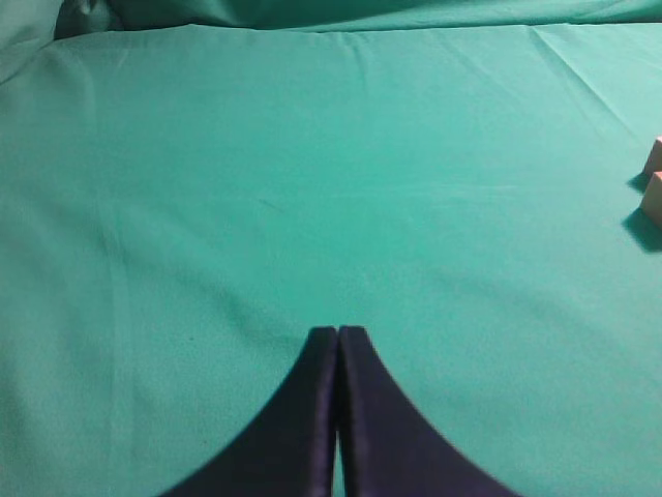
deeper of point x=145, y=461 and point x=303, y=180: point x=303, y=180
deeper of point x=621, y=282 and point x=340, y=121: point x=340, y=121
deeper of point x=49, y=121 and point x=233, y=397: point x=49, y=121
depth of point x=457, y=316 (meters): 0.294
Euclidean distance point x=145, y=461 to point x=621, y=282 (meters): 0.282
